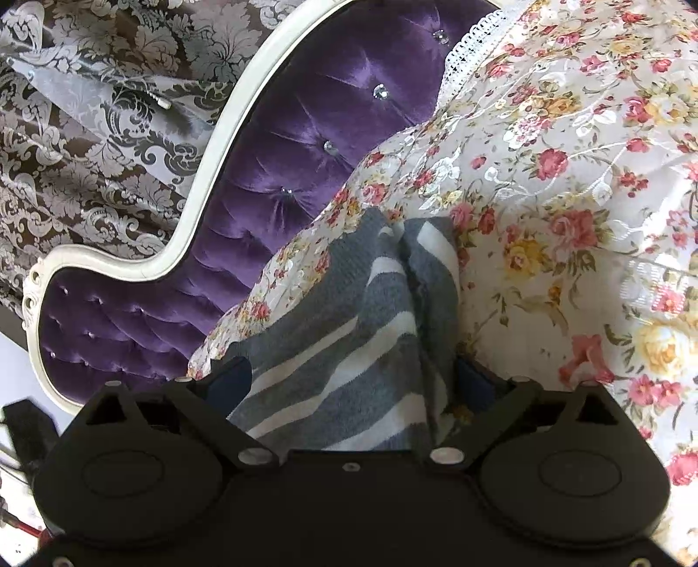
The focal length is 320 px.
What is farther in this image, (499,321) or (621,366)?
(499,321)

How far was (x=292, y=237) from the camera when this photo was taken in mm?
454

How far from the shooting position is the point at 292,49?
31.2 cm

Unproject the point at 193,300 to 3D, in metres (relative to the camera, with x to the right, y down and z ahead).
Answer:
(-0.315, 0.027, 0.588)

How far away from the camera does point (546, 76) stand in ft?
0.568

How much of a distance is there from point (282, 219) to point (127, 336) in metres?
0.516

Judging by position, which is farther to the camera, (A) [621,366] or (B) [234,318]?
(B) [234,318]

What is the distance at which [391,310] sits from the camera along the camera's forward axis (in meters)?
0.152

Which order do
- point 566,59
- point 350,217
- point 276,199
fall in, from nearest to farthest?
point 566,59
point 350,217
point 276,199

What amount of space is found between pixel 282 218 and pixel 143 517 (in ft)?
1.418

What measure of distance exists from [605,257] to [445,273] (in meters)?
0.078

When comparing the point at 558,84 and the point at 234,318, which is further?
the point at 234,318

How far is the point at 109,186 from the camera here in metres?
0.519

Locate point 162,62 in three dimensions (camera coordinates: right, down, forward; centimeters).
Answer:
(-27.8, -32.8, 32.9)

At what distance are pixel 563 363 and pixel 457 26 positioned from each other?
14.26 inches

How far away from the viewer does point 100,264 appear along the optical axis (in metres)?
0.570

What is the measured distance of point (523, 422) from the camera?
7.0cm

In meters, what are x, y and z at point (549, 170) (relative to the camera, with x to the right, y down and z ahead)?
(0.106, -0.063, 0.145)

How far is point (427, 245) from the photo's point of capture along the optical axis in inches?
6.55

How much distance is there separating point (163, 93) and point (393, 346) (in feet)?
1.250

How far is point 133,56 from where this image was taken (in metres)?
0.262

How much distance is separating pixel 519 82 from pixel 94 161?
610mm

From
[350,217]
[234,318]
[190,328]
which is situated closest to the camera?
[350,217]
